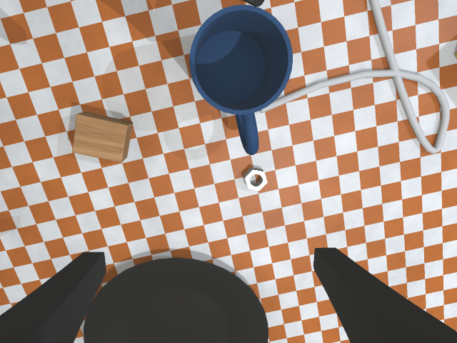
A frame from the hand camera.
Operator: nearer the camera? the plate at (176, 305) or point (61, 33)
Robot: point (61, 33)
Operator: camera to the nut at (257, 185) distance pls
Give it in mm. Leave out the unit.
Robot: 301
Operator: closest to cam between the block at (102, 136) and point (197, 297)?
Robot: block at (102, 136)
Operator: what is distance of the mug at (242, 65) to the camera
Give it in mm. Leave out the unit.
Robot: 272
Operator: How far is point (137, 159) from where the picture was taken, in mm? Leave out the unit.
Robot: 290
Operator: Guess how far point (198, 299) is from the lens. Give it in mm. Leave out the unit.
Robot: 334
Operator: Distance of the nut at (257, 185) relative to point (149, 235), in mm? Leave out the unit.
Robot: 123
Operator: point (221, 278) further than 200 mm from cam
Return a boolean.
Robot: True
